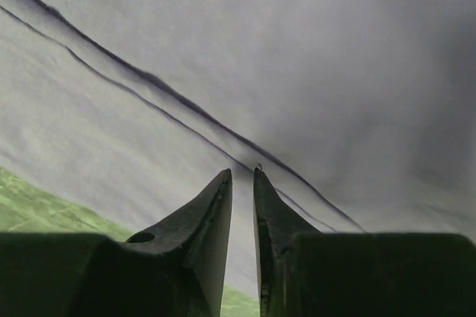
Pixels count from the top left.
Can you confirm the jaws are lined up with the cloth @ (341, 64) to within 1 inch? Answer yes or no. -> no
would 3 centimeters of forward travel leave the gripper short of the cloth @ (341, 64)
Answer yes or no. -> no
